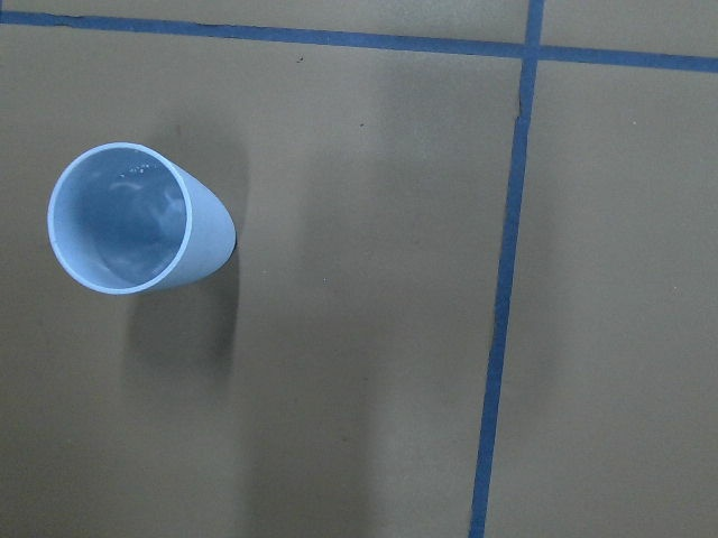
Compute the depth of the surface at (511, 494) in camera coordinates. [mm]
around 345 millimetres
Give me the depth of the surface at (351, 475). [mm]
around 355 millimetres
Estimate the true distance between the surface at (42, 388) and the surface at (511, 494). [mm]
around 340 millimetres
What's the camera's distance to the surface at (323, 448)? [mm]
around 358 millimetres
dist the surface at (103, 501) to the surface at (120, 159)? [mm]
around 249 millimetres
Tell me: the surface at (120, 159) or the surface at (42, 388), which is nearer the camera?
the surface at (120, 159)
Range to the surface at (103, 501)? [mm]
around 371 millimetres
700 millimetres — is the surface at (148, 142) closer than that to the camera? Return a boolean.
true
